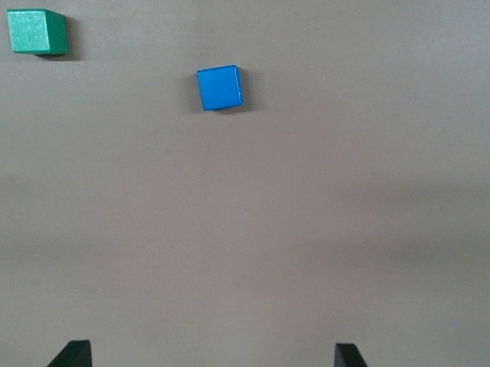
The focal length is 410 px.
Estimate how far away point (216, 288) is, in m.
0.642
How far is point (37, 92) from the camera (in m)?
0.565
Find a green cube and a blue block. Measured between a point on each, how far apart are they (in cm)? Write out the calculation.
Green cube: at (36, 30), depth: about 49.6 cm
Blue block: at (219, 83), depth: about 50.1 cm
Offset across the image: about 23.0 cm
Depth offset = 50.1 - 49.6 = 0.5 cm
Straight-line distance = sqrt(offset across the image^2 + depth offset^2) = sqrt(23.0^2 + 0.5^2) = 23.0 cm
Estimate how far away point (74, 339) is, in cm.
67.5
